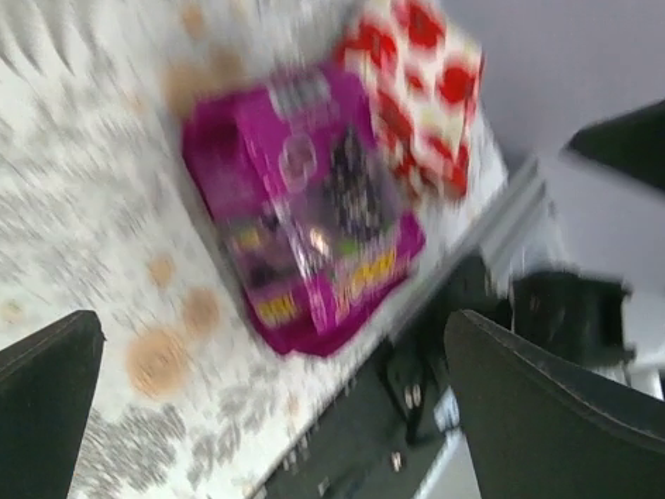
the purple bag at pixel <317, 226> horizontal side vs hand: right
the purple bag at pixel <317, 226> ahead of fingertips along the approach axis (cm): 16
